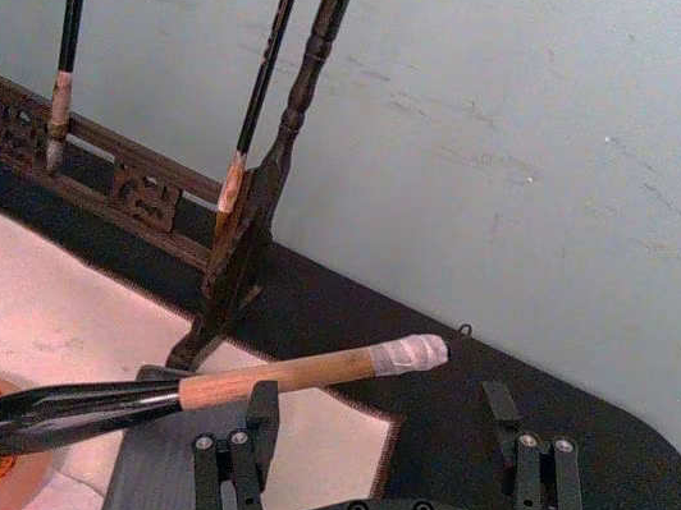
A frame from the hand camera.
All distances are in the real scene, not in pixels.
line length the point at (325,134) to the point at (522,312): 24 cm
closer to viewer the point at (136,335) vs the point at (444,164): The point at (136,335)
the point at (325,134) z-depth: 44 cm
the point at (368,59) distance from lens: 41 cm
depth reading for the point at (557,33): 36 cm
